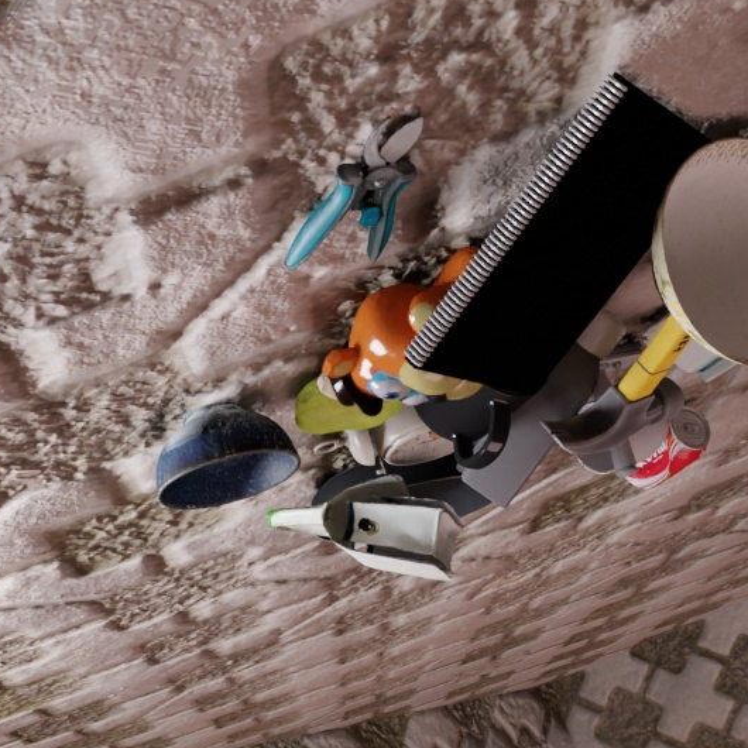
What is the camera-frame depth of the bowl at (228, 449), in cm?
101.3
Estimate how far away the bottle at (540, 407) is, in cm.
106.5
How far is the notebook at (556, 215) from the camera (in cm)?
81.0
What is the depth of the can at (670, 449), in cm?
141.5
